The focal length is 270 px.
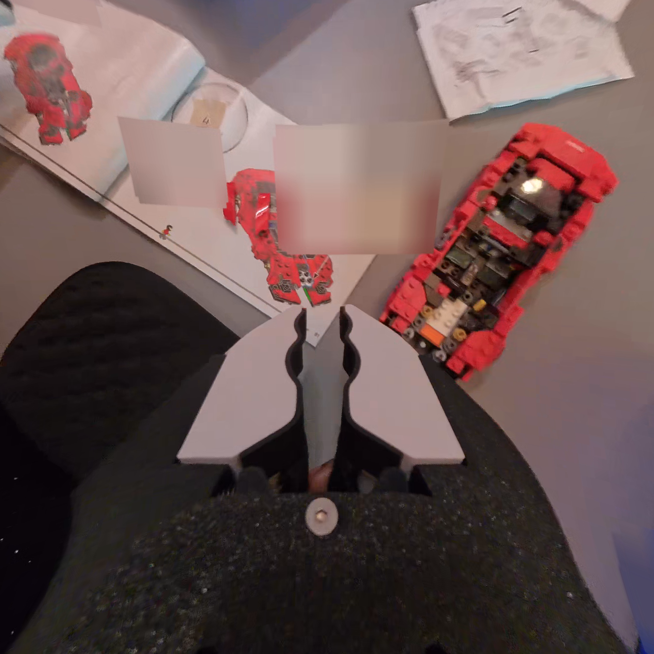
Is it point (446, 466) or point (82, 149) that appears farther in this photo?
point (82, 149)

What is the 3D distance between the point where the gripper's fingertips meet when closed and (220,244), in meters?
0.10

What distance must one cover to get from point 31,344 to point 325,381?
0.18 metres

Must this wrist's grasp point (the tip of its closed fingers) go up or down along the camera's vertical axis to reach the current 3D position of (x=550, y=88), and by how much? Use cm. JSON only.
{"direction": "up", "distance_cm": 15.6}

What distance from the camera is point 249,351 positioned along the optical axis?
9.5 cm

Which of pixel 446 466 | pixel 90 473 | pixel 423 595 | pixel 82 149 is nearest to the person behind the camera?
pixel 423 595

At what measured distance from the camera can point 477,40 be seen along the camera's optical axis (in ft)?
0.65

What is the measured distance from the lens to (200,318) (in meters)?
0.18

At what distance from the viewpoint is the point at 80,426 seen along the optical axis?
16.3 cm

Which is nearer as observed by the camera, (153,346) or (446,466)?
(446,466)

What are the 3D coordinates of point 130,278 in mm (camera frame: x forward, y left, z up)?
(178, 127, 32)

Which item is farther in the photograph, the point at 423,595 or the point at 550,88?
the point at 550,88

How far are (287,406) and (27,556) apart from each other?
0.617ft

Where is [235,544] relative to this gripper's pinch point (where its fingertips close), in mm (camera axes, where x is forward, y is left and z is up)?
(-98, 14, -46)

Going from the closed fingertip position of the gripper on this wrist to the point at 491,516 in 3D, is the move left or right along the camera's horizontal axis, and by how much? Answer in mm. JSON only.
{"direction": "right", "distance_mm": 34}

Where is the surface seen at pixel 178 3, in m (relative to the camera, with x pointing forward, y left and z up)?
(0.208, 0.112, 0.245)

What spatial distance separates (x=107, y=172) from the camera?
0.608 feet

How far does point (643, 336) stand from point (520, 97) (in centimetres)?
18.2

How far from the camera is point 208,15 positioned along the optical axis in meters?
0.21

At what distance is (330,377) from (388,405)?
4.30 inches

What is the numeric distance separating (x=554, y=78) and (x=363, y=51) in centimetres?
13.6

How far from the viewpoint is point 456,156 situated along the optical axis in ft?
0.64

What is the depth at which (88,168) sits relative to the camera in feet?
0.59

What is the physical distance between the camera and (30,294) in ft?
0.62

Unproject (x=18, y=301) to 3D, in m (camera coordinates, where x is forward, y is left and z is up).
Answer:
(0.190, 0.214, 0.018)

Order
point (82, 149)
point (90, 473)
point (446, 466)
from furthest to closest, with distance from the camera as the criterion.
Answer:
point (82, 149) → point (90, 473) → point (446, 466)
